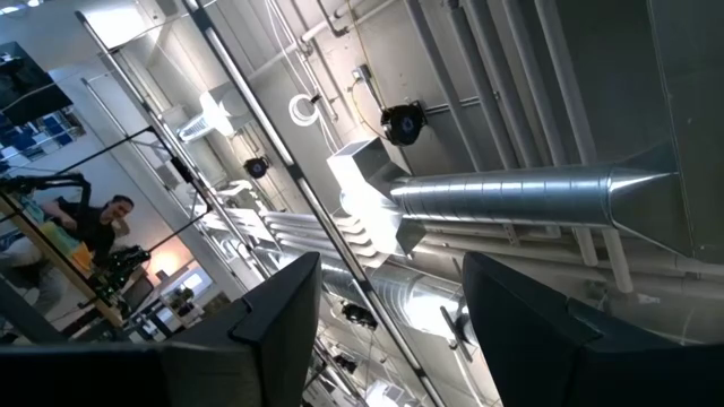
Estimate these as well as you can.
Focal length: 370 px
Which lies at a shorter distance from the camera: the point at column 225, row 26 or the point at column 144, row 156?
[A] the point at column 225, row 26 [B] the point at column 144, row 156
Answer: A
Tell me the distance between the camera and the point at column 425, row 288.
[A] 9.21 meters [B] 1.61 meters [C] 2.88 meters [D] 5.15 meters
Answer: C
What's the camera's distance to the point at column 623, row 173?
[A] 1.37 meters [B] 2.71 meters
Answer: A
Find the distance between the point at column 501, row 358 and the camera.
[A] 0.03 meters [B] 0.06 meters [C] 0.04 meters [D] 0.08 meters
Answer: D
